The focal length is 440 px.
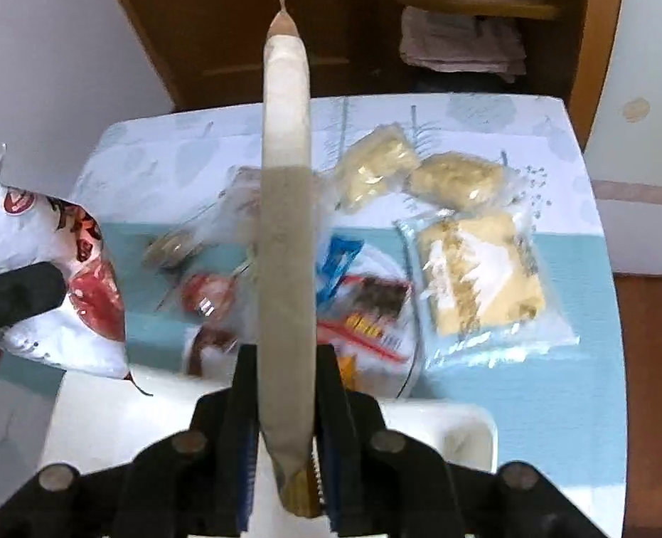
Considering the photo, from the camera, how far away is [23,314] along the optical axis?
12.7 cm

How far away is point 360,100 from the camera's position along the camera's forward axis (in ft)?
1.706

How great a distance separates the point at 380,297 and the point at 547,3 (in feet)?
1.773

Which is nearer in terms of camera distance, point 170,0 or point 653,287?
point 653,287

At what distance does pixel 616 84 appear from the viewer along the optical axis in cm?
54.1

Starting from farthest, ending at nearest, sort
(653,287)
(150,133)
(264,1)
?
(264,1)
(653,287)
(150,133)

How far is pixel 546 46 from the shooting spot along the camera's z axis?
64.8 centimetres

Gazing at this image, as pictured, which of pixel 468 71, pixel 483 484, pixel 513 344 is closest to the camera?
pixel 483 484

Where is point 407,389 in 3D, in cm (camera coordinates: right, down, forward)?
(6.3, 9.7, 33.8)

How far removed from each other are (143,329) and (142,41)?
1327mm

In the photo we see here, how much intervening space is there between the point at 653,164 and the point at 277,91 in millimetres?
868

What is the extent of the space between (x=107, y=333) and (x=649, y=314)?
1256 millimetres

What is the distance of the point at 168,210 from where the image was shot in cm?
48.2

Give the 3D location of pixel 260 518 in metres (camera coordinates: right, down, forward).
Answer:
(-0.050, 0.198, 0.300)

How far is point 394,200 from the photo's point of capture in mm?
433

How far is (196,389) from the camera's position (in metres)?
0.297

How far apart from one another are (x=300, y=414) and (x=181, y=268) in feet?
1.212

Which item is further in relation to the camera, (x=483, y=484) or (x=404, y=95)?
(x=404, y=95)

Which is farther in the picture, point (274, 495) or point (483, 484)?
point (274, 495)

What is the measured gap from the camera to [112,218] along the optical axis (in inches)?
19.42

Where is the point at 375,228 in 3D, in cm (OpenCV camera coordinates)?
(4.4, -3.9, 41.9)

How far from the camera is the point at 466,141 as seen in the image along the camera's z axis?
455mm
